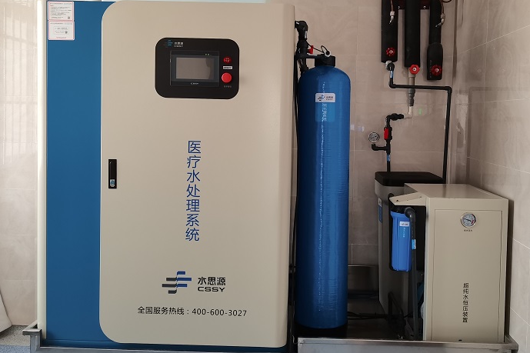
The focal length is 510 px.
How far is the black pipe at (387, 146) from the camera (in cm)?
306.5
